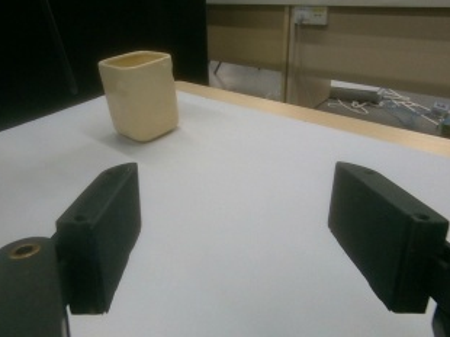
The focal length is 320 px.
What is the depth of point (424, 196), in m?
0.309
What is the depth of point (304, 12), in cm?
148.8
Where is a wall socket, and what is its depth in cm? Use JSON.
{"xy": [308, 15], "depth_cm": 148.1}
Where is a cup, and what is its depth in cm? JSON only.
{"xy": [135, 71], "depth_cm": 39.3}
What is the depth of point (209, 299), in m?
0.228
